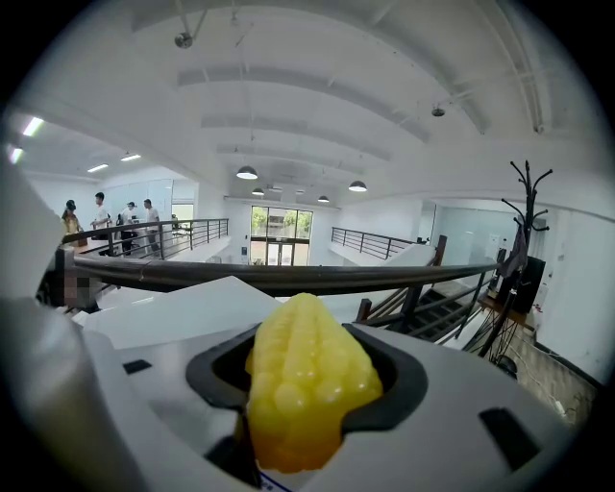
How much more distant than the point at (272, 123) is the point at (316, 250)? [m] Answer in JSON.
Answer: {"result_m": 5.06}
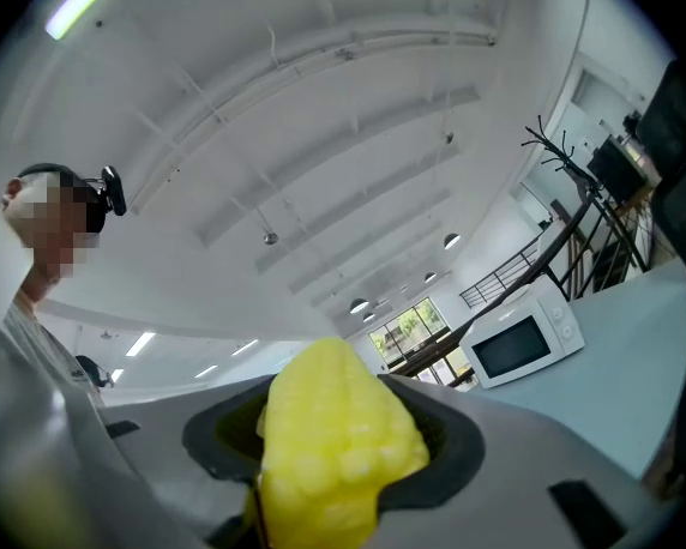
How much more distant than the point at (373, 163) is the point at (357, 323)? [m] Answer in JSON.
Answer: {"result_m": 4.99}
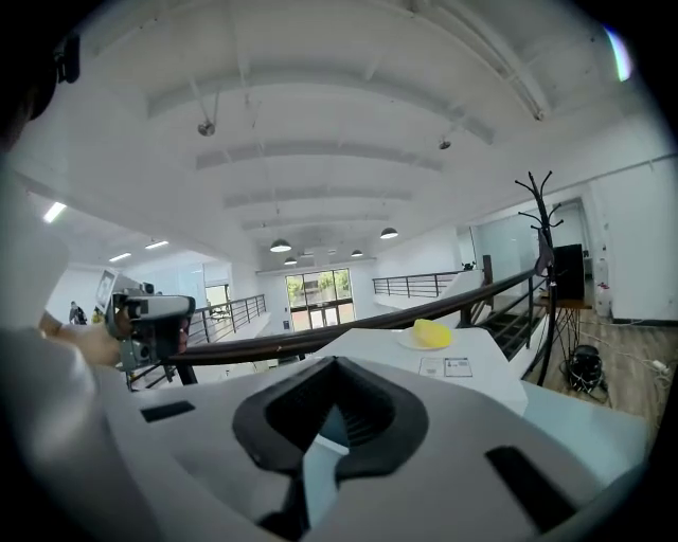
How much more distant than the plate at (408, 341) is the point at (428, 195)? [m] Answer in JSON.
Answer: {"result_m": 3.76}
